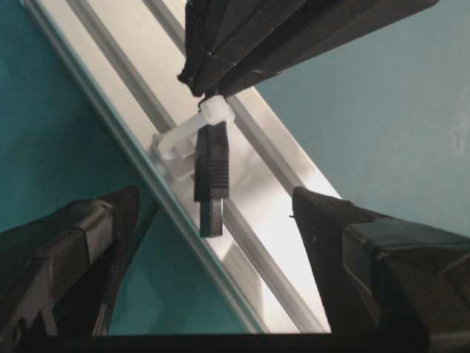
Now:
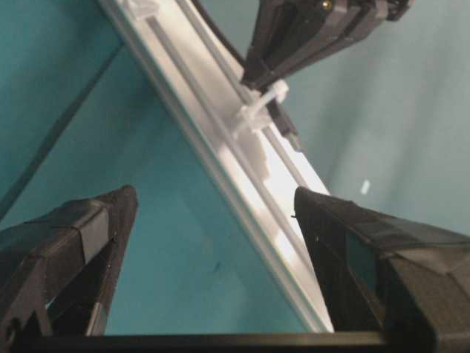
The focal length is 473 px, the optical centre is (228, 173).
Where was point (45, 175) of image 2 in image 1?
out of view
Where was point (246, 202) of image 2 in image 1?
out of view
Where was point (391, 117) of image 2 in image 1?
out of view
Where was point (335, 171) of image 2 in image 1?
out of view
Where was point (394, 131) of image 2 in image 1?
out of view
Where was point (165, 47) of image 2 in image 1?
[232, 225]
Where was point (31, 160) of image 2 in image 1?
out of view
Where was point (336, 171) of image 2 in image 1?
out of view
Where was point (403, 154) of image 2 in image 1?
out of view
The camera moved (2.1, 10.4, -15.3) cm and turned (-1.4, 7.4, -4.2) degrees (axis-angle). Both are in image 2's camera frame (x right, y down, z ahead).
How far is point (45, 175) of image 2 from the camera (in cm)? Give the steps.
Match in image 1: out of view, so can't triangulate
Estimated depth: about 30.7 cm
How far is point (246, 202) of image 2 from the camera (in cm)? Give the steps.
Match in image 1: out of view, so can't triangulate
Estimated depth: about 31.7 cm
